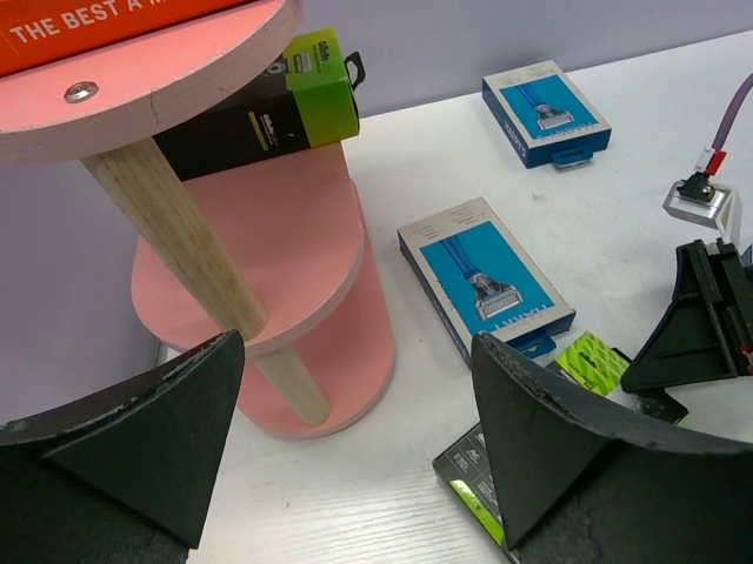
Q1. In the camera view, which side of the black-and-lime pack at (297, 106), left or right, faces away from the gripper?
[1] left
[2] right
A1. [1] left

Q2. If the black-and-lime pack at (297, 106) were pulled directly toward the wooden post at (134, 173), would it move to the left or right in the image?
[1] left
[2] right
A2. [1] left

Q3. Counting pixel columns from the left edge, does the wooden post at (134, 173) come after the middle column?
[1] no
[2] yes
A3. [1] no

